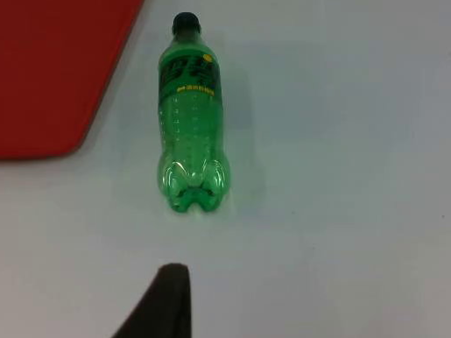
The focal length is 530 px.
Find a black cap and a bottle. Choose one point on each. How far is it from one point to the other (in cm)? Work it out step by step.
Black cap: at (186, 20), depth ~ 57.3 cm
Bottle: at (193, 171), depth ~ 43.9 cm
Difference across the image ~ 15.8 cm
Depth difference = 57.3 - 43.9 = 13.4 cm
Total distance = sqrt(difference across the image**2 + depth difference**2) = sqrt(15.8**2 + 13.4**2) = 20.7 cm
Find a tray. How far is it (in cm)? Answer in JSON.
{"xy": [36, 13], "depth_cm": 65.4}
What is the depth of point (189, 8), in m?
0.659
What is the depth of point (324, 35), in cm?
61.8
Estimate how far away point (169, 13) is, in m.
0.654
